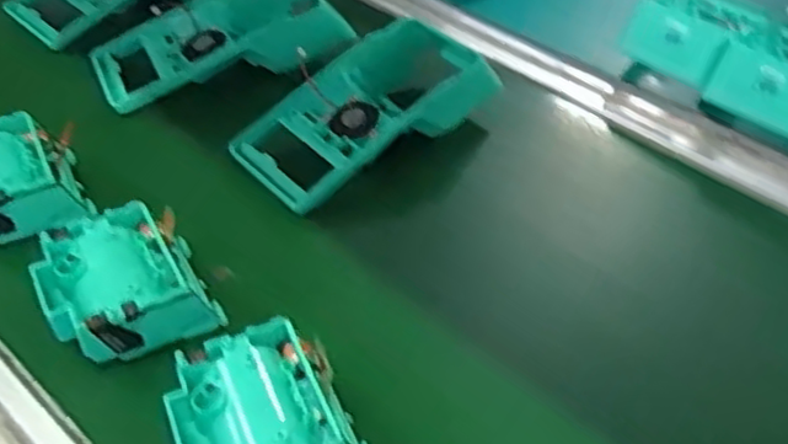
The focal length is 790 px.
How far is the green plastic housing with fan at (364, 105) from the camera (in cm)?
55.2
